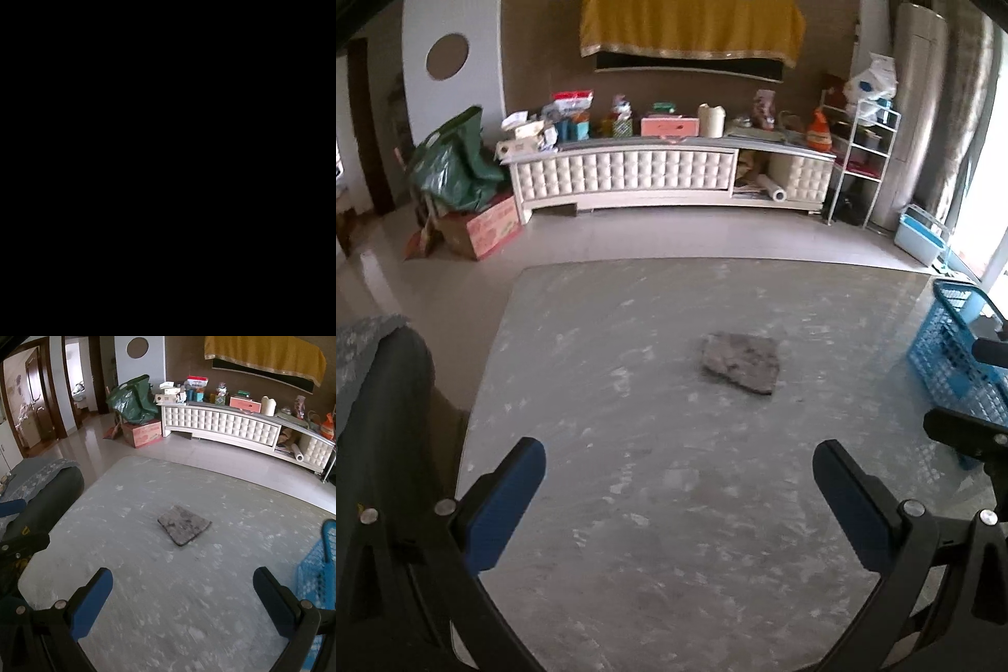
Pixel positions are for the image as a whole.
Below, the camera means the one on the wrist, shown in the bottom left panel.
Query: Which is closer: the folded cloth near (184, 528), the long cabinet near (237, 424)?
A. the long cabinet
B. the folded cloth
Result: B.
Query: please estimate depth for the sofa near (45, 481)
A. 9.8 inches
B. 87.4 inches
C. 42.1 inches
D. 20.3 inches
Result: D.
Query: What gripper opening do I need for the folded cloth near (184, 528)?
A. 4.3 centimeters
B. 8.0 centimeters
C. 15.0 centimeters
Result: B.
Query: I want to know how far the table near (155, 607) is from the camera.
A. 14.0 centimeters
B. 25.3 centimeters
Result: B.
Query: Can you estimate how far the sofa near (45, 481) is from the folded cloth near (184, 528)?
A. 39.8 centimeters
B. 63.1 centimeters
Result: B.
